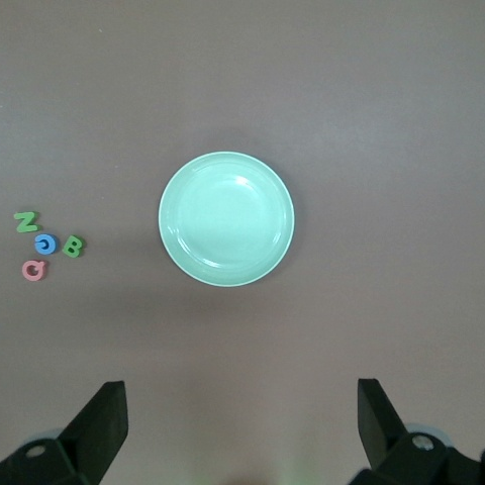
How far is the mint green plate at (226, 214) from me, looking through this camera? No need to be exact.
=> 0.59 metres
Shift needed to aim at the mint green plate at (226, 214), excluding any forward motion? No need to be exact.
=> left by 0.05 metres, then up by 0.05 metres
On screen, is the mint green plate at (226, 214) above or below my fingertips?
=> above
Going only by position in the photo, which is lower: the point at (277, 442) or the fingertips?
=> the point at (277, 442)
